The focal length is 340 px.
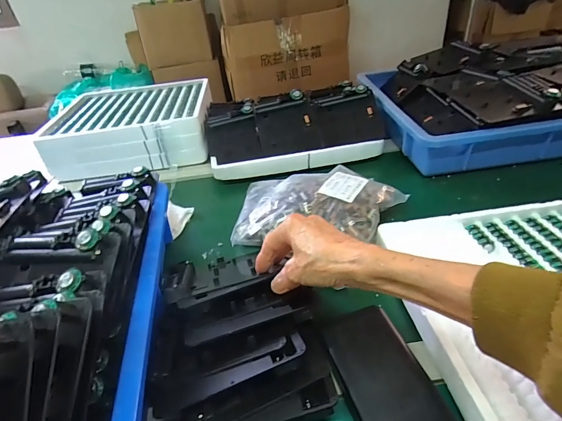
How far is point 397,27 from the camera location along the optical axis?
6.334ft

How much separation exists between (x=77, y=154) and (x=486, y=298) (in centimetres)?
72.1

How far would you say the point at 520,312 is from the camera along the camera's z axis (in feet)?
0.625

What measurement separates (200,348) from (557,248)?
0.418m

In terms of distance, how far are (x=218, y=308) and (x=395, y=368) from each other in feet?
0.587

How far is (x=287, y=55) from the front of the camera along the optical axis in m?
1.818

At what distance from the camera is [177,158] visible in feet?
2.267

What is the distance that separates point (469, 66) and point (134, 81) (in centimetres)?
187.6

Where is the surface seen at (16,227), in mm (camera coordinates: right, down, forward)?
(-294, 19, 376)

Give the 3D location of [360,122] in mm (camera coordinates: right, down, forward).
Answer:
(156, -173, 683)

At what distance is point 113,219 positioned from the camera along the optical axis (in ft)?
1.185

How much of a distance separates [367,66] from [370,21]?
23.8 cm

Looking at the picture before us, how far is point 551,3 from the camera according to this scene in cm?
176.8

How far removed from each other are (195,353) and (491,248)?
1.192ft

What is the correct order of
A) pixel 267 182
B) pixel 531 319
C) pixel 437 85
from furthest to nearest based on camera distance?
1. pixel 437 85
2. pixel 267 182
3. pixel 531 319

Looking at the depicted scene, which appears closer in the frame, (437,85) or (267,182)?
(267,182)

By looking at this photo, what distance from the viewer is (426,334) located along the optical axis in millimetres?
340

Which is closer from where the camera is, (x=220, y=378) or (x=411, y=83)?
(x=220, y=378)

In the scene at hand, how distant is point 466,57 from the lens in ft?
2.548

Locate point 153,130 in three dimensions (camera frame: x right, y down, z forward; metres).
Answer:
(-0.246, -0.155, 0.659)

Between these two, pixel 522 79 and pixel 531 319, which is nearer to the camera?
pixel 531 319

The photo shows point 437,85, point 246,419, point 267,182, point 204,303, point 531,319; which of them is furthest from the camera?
point 437,85

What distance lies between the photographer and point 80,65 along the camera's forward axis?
2197 millimetres
